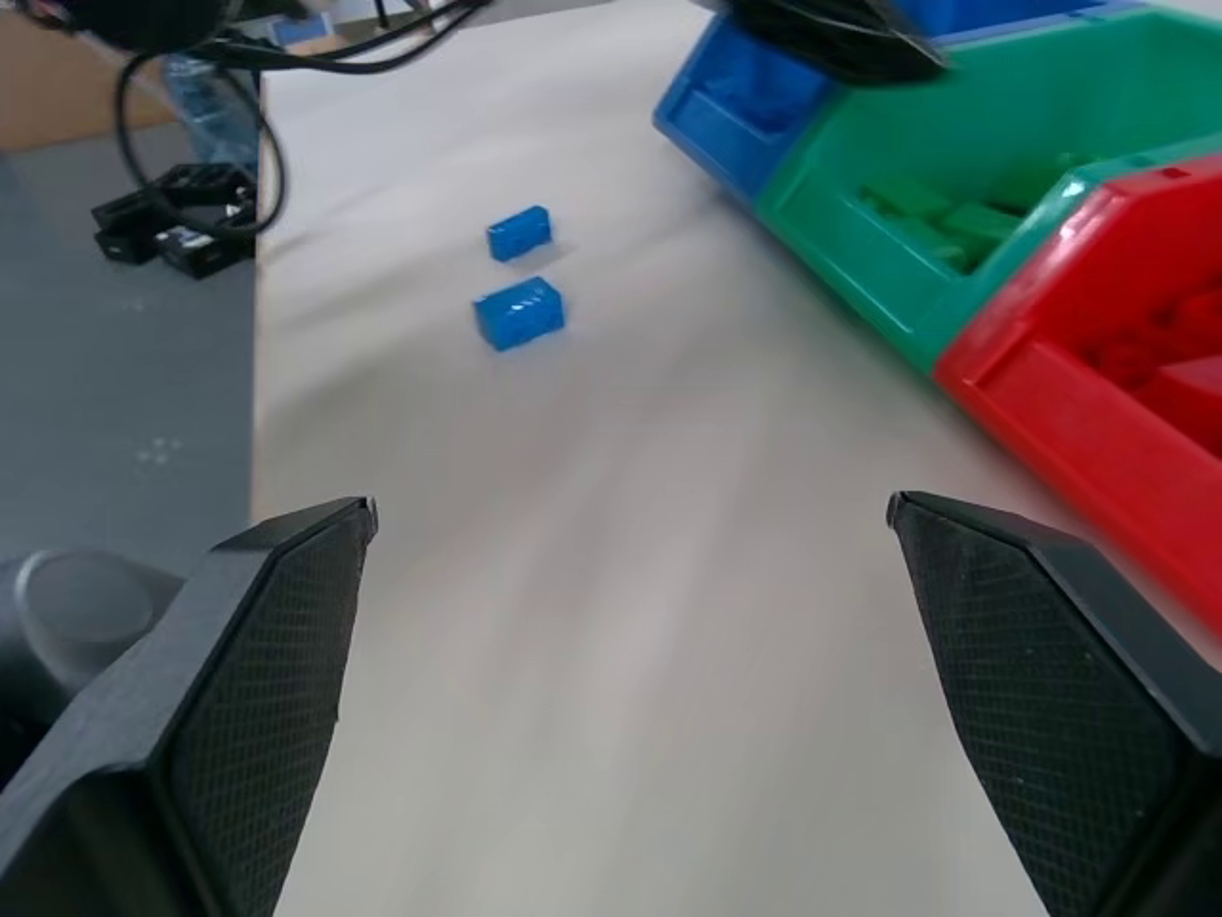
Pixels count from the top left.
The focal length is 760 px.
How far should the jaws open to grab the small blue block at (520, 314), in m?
0.022 meters
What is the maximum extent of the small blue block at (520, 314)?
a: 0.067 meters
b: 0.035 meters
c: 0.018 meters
b
